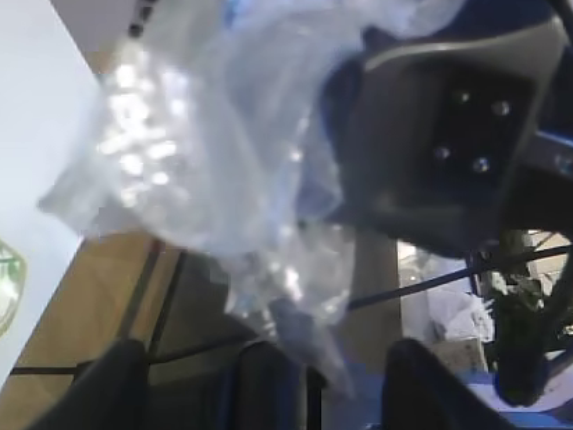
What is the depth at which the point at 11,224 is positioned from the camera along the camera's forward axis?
1.610 ft

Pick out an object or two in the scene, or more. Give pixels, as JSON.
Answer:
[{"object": "crumpled plastic sheet", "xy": [213, 132]}]

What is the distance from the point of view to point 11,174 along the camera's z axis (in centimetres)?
50.4

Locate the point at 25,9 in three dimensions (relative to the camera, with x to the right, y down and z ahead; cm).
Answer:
(-22.2, -17.5, 57.4)

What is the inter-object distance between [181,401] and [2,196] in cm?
19.6

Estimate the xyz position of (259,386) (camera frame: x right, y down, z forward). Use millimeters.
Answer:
(-17, 109, 439)

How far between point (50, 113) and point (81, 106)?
0.176 feet

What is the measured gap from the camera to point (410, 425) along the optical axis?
0.335ft

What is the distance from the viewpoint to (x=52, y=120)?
1.870 feet

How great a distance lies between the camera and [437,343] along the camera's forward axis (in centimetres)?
167.3

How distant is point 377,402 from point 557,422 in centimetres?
12.0

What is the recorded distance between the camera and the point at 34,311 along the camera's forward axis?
492mm

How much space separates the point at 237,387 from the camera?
1.464 ft

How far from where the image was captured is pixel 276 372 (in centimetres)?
44.4
